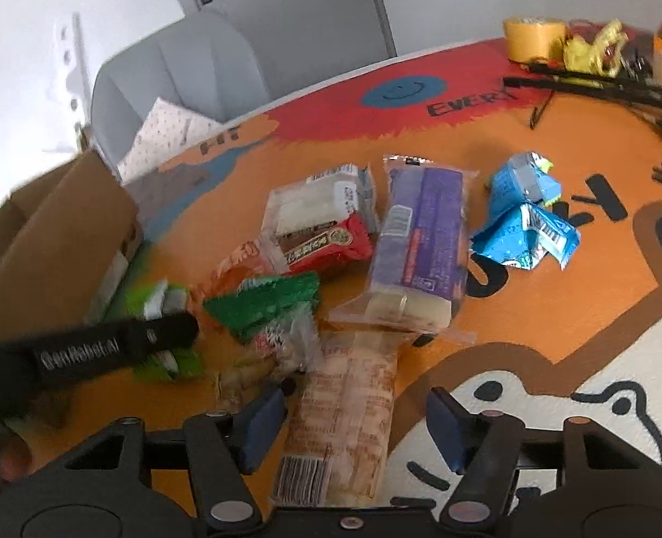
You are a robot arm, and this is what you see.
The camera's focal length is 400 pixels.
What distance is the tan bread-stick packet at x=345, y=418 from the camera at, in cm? 14.4 centimeters
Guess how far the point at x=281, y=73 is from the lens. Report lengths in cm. 176.5 centimeters
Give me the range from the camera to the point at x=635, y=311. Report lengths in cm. 15.6 centimeters
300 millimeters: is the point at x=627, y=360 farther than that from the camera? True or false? false
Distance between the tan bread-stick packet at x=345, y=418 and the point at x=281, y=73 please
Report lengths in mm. 1916 millimeters
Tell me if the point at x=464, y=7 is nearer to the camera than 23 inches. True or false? false
